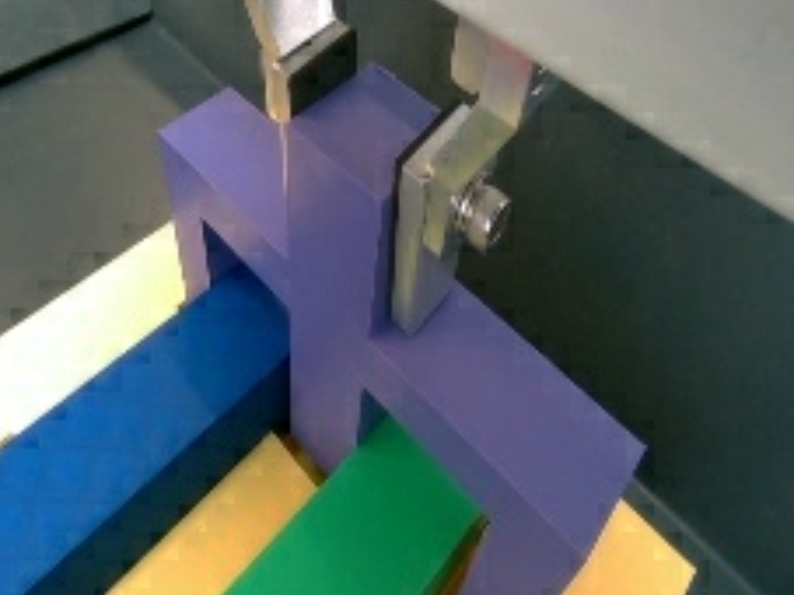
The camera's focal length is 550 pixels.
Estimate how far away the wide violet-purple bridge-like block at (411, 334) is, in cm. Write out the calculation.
Actual size ~ 15.5 cm
Edge pixels: (232, 92), (579, 562)
Apparent size = sqrt((579 - 232)**2 + (562 - 92)**2) = 584 px
Depth = focal length * actual size / apparent size = 550 * 15.5 / 584 = 14.6 cm
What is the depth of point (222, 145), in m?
0.178
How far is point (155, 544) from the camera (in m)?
0.177
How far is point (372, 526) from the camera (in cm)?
15.8
